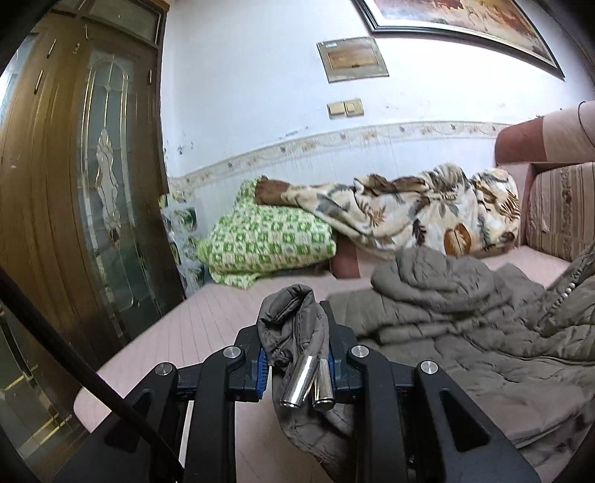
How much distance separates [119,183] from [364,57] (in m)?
1.404

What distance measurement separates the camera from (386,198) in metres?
0.827

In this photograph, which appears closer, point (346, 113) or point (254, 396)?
point (254, 396)

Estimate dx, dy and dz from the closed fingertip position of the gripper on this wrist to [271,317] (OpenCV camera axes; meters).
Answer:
(-0.011, -0.003, -0.030)

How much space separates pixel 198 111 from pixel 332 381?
1485 millimetres

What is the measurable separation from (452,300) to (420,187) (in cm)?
63.9

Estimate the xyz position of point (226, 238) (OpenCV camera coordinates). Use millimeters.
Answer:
(-266, -37, 838)

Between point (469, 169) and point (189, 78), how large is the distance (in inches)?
68.87

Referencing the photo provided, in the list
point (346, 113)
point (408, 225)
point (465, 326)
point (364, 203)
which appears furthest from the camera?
point (346, 113)

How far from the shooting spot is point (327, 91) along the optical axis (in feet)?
3.134

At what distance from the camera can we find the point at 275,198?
34.65 inches

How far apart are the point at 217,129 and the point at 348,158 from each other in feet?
2.437

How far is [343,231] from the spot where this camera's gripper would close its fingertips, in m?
0.648

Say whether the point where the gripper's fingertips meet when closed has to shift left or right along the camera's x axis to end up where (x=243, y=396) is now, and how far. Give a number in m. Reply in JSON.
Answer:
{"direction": "left", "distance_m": 0.017}

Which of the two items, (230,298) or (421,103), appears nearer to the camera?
(230,298)

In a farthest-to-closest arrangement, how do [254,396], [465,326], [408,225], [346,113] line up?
[346,113], [408,225], [465,326], [254,396]

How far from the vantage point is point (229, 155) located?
3.706 ft

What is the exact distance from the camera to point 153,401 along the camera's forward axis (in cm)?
4.8

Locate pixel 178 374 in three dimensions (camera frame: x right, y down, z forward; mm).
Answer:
(-42, 45, 64)

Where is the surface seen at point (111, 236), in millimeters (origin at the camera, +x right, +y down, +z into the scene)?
(-841, -51, 789)

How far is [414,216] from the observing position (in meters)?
0.737

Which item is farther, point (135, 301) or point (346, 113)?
point (346, 113)

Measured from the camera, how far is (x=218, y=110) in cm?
108.6

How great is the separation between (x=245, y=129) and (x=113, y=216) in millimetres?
806

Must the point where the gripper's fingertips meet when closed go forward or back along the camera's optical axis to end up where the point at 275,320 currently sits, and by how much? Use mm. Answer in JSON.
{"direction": "back", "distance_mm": 30}

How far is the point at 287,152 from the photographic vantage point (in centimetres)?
106.6

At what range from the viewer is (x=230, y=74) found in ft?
3.346
